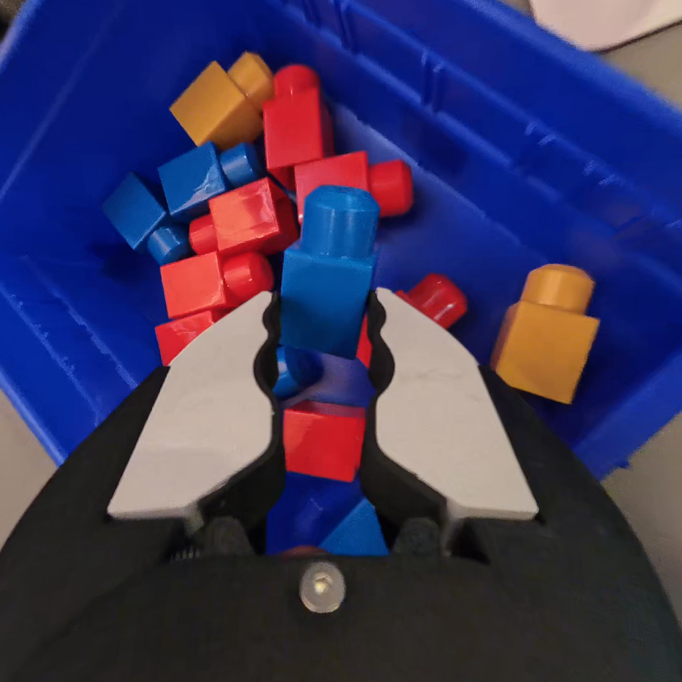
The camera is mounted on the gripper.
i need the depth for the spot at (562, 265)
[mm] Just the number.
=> 170
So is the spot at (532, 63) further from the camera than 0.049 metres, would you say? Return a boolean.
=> True
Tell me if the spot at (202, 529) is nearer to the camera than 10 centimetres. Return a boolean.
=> True
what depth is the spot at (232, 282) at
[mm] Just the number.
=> 203
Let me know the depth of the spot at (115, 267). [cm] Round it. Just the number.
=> 25
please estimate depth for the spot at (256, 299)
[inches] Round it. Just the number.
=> 5
